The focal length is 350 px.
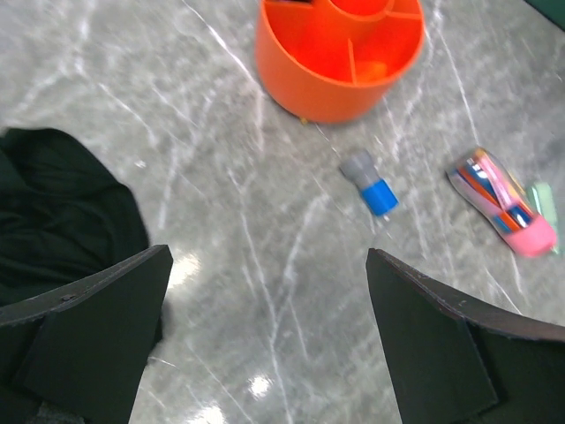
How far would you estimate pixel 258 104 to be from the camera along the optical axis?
0.37 metres

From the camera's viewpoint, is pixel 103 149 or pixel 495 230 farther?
pixel 495 230

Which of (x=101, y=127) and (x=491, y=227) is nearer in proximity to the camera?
(x=101, y=127)

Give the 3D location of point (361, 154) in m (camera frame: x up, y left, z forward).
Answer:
(0.060, -0.080, 0.343)

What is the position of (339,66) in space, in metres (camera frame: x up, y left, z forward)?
(0.131, -0.052, 0.306)

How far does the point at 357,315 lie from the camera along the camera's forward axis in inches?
13.46

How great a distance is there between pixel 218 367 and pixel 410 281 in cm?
25.6

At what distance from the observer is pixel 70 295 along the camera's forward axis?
88 mm

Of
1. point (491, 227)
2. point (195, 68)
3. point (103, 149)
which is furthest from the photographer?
point (491, 227)

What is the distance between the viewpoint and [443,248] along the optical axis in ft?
1.23

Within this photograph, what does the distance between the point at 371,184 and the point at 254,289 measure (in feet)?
0.51

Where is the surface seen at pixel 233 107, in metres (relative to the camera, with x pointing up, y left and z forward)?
(0.112, 0.050, 0.363)

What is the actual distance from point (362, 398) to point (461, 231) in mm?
206

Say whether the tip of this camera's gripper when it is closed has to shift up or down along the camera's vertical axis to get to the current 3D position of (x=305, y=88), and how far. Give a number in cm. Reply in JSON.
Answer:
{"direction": "up", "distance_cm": 12.7}

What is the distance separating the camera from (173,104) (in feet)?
1.15

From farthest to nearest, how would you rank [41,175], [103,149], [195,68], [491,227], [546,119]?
[546,119], [491,227], [195,68], [103,149], [41,175]

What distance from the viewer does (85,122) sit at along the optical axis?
0.33 metres

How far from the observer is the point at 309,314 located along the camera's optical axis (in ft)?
1.09

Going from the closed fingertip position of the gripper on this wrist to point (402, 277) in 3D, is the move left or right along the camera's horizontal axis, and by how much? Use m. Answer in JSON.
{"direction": "right", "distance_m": 0.043}

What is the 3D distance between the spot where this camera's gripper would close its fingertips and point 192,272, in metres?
0.19

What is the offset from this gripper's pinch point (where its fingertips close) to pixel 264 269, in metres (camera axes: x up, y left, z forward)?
(-0.036, 0.010, 0.185)

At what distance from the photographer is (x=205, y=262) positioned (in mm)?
326

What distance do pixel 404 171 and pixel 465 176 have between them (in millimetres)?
61

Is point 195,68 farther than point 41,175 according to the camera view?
Yes

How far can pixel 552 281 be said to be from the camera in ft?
1.28

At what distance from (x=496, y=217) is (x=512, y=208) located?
0.02m

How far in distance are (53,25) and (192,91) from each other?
0.15 m
